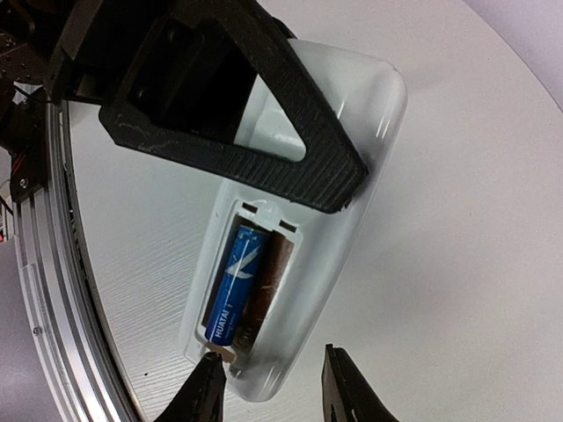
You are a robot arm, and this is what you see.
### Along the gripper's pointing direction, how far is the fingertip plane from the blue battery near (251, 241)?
1.8 cm more.

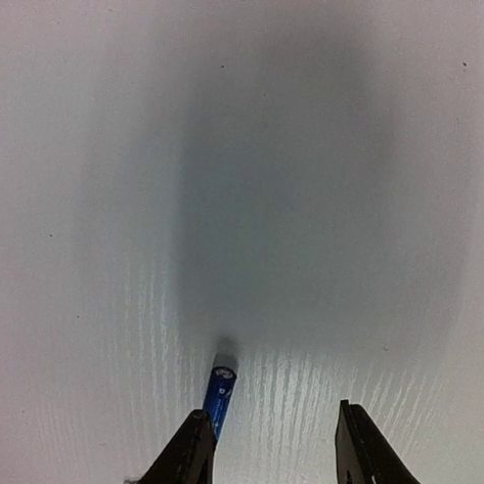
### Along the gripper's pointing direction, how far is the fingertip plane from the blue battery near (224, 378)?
3.2 cm more.

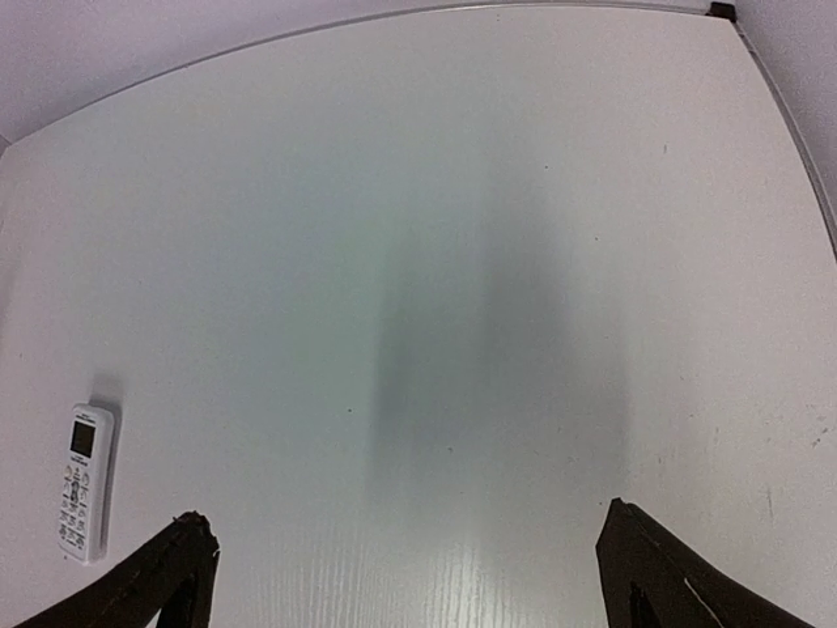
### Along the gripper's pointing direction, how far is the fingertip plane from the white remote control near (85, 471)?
14.6 cm more.

